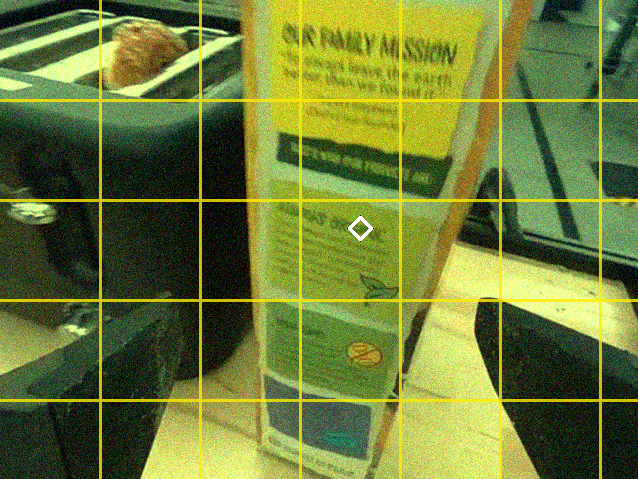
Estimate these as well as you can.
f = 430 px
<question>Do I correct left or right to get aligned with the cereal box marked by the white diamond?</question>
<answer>right</answer>
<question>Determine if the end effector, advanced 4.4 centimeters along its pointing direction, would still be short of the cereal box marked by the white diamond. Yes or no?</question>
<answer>no</answer>
